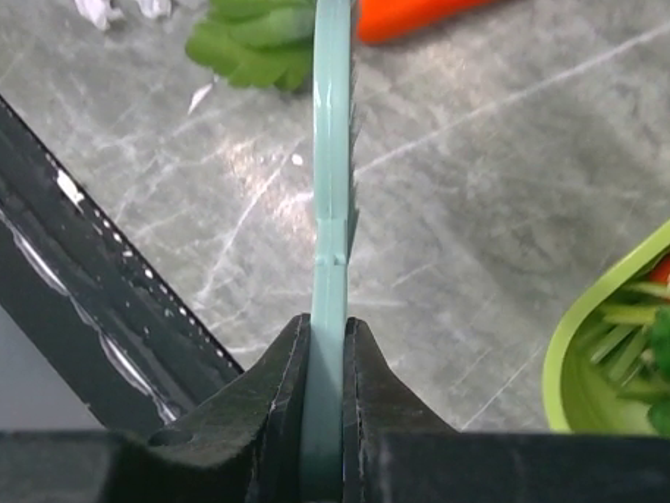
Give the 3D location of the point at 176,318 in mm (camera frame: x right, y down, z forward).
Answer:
(-115, 49, 423)

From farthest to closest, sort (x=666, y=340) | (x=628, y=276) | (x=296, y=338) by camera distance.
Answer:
(x=628, y=276) > (x=666, y=340) > (x=296, y=338)

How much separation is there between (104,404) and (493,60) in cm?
37.0

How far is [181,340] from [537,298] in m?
0.25

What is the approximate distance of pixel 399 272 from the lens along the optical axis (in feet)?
1.23

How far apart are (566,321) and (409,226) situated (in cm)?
12.8

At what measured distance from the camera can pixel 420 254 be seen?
0.37 metres

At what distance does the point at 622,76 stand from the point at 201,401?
35.0cm

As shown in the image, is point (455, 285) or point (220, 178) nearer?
point (455, 285)

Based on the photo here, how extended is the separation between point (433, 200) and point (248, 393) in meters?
0.29

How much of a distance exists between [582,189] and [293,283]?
194mm

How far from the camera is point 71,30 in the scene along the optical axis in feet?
1.45

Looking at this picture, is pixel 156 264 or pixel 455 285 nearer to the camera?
pixel 455 285

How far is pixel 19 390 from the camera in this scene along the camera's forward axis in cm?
46.4

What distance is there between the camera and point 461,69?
35.9 centimetres

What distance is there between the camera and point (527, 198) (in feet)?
1.15

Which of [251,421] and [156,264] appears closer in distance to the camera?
[251,421]

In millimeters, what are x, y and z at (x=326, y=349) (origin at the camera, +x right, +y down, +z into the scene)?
(-2, 21, 125)

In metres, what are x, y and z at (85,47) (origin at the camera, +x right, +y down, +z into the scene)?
(-0.187, -0.153, 0.438)

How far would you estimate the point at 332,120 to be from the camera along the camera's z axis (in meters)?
0.16

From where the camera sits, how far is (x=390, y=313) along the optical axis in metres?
0.38

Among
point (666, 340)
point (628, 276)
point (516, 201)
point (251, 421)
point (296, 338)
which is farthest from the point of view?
point (516, 201)

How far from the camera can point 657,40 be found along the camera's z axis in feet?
1.07
